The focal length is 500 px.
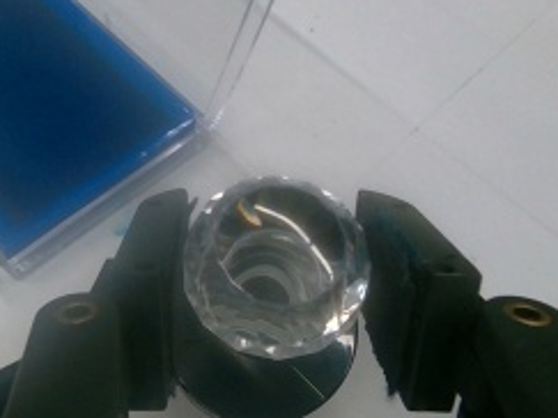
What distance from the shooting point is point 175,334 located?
8.8cm

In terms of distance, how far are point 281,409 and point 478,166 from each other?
144 millimetres

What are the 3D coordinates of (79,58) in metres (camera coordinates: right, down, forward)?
(-0.079, -0.059, 0.190)

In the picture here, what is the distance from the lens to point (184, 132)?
18.1 centimetres

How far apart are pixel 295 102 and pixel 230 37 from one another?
4.5 centimetres

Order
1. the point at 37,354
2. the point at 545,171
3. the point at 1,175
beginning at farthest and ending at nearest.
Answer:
1. the point at 545,171
2. the point at 1,175
3. the point at 37,354

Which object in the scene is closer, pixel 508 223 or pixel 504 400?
pixel 504 400

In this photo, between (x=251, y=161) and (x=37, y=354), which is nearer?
(x=37, y=354)

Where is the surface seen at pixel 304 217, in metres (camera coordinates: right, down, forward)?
(0.004, 0.002, 0.095)

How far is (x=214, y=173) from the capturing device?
0.192 metres

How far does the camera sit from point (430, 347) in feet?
0.270

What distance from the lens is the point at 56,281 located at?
0.162m

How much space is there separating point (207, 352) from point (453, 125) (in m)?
0.159

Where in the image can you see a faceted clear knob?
(274,276)

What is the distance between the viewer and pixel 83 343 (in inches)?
2.54

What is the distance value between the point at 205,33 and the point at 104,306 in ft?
0.599

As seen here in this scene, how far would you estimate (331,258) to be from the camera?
93mm

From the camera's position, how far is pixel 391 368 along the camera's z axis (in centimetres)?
9.0
